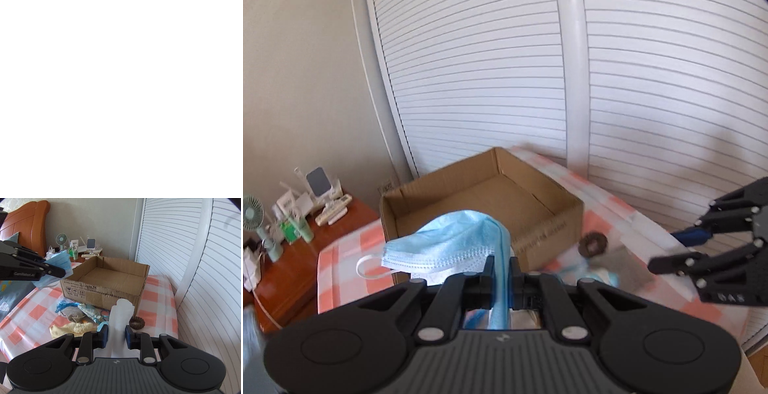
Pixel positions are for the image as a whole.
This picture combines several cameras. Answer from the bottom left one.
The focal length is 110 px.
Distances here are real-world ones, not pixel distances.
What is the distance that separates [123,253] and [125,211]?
0.443 meters

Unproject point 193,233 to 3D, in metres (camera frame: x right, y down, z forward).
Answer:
(0.303, -0.268, 0.301)

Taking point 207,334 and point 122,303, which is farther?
point 207,334

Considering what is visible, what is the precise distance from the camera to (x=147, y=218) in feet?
2.284

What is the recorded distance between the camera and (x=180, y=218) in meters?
0.348

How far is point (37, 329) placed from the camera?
10.06 inches

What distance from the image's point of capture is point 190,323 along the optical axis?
33.4cm

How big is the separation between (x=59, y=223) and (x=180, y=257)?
1033mm

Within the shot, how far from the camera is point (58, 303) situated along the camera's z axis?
1.129 ft

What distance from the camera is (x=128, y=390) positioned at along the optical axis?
0.119 feet

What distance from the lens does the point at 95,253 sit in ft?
2.819

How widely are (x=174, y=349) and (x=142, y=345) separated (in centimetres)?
2.3

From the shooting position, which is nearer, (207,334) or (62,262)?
(62,262)

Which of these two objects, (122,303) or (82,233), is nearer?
(122,303)

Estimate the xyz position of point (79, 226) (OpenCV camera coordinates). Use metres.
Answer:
(-0.338, -0.689, 0.818)

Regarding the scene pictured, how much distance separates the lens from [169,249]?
0.496 metres

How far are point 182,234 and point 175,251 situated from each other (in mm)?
98
